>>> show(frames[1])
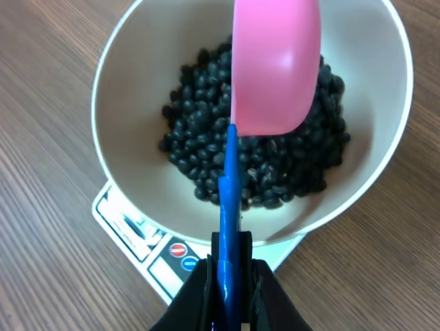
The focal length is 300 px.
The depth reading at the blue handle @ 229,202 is 9.1 cm.
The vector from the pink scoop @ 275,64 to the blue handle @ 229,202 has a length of 5.3 cm.
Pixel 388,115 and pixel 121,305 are 24.9 cm apart.
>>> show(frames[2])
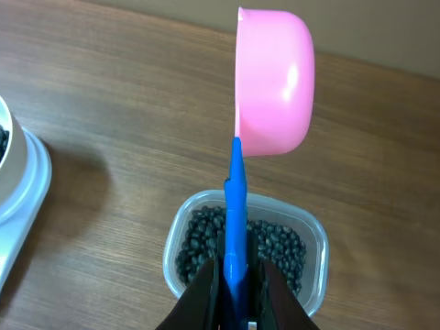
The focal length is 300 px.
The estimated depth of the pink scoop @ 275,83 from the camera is 12.7 cm.
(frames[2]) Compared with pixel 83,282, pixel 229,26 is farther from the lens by 13.6 cm.
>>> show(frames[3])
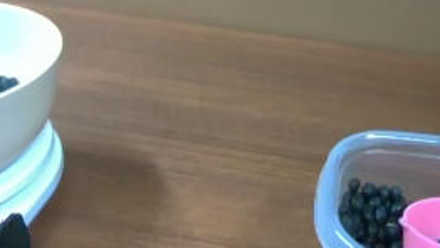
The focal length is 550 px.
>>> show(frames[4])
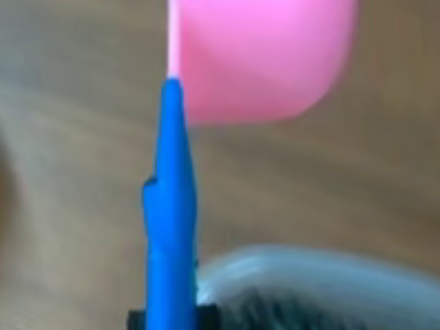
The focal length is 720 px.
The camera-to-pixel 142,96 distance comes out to 38.0 cm.
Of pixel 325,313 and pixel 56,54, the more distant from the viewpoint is pixel 56,54.
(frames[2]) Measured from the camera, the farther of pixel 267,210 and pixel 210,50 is pixel 210,50.
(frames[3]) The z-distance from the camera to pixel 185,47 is 58.9 cm.
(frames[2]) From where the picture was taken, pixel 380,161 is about 40.9 cm away.
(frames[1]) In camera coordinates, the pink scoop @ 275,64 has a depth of 10.7 cm.
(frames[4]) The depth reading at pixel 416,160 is 36.1 cm.
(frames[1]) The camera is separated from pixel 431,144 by 21.0 cm.
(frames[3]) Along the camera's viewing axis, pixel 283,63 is 56.6 cm out.
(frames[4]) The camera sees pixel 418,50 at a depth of 38.1 cm.
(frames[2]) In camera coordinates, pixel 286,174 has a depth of 40.1 cm.
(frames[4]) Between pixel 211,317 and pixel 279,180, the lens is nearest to pixel 211,317.
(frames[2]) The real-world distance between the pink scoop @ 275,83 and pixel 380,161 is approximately 35.1 cm.
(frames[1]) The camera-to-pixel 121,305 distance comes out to 25.7 cm.
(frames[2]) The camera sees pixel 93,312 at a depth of 33.8 cm.
